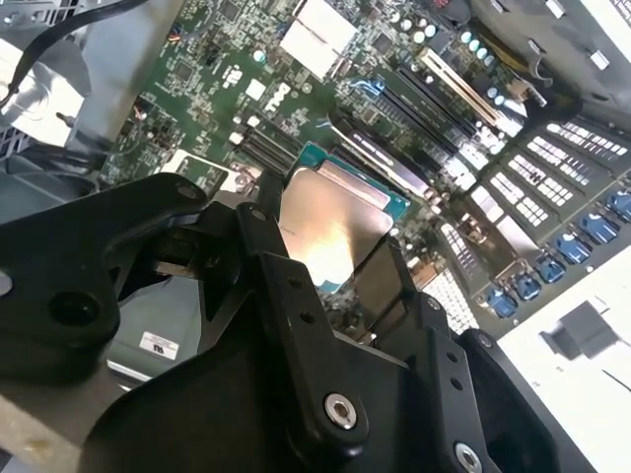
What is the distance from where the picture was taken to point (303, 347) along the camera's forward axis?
7.0cm

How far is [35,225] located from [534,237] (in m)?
0.296

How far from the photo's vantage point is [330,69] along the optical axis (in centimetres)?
30.8

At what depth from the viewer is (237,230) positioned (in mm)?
107

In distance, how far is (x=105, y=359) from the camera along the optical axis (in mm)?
64

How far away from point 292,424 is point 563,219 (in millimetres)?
274

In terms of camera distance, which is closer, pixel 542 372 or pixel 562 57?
pixel 562 57

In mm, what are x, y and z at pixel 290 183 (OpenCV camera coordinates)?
(-8, -18, 136)

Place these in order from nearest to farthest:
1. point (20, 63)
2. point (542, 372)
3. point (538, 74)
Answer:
point (20, 63), point (538, 74), point (542, 372)

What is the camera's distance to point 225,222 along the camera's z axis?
11.2cm

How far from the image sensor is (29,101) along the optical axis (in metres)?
0.241

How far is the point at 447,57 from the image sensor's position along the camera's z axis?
30.4 centimetres

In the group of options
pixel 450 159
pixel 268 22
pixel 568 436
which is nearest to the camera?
pixel 568 436

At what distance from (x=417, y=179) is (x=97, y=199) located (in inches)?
9.46

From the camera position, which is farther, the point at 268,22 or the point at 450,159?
the point at 450,159

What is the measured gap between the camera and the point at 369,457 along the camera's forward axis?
6.4 cm

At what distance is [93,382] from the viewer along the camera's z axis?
60mm

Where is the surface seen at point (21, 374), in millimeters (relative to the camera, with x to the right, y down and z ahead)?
(-41, 19, 54)

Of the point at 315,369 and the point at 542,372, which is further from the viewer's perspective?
the point at 542,372

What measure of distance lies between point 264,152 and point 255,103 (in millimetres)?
41

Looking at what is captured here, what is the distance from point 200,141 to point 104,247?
28.3cm

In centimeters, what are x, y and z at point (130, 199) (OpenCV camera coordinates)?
(-4.3, -0.8, 9.0)

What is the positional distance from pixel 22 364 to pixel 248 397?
0.034 metres
